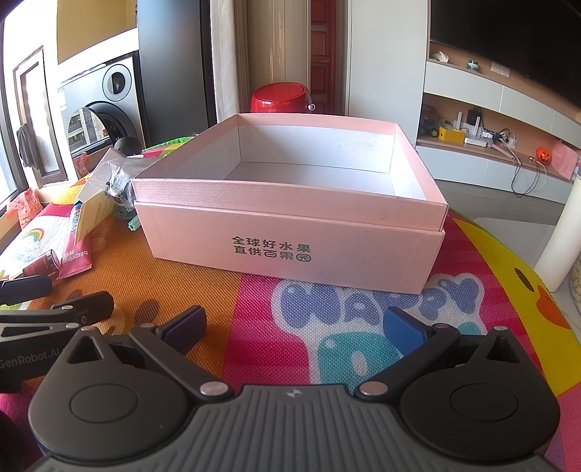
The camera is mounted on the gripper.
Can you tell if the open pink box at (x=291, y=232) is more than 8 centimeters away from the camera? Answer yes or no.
yes
